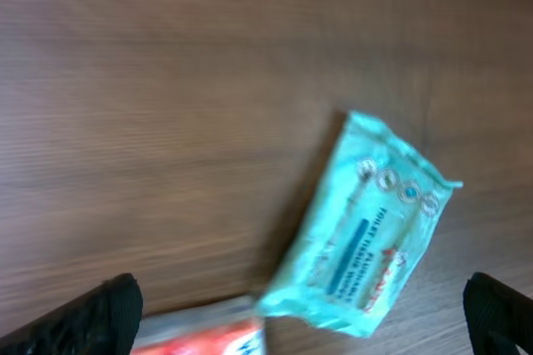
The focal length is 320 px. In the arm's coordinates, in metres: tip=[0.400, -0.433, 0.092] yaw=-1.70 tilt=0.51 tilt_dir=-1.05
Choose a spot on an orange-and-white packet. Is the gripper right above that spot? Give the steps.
Orange-and-white packet: pixel (216, 329)
Spot straight below the gripper: (235, 211)
Offset right in the image ~ -0.016 m
Offset up in the image ~ -0.054 m
Image right, in the arm's axes = (cos(yaw), sin(yaw)) = (cos(-1.70), sin(-1.70)) = (-0.129, -0.992)
Image up, in the arm's axes = (-sin(yaw), cos(yaw)) = (0.992, -0.129)
Move = offset right * image right + offset up * image up = -0.016 * (-0.129, -0.992) + (-0.054) * (0.992, -0.129) = (-0.052, 0.023) m
New position = tip + move = (0.400, -0.433) + (-0.052, 0.023) = (0.348, -0.410) m
Distance to move = sqrt((-0.052)**2 + 0.023**2) = 0.057 m
Lined up (within 0.02 m)? 0.057 >= 0.02, so no
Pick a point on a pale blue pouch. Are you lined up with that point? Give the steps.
Pale blue pouch: pixel (383, 190)
Spot straight below the gripper: (235, 211)
Offset right in the image ~ 0.079 m
Offset up in the image ~ 0.012 m
Image right, in the arm's axes = (cos(yaw), sin(yaw)) = (cos(-1.70), sin(-1.70)) = (-0.129, -0.992)
Image up, in the arm's axes = (-sin(yaw), cos(yaw)) = (0.992, -0.129)
Move = offset right * image right + offset up * image up = 0.079 * (-0.129, -0.992) + 0.012 * (0.992, -0.129) = (0.002, -0.080) m
New position = tip + move = (0.400, -0.433) + (0.002, -0.080) = (0.402, -0.513) m
Distance to move = sqrt(0.002**2 + (-0.080)**2) = 0.080 m
Lined up (within 0.02 m)? 0.080 >= 0.02, so no
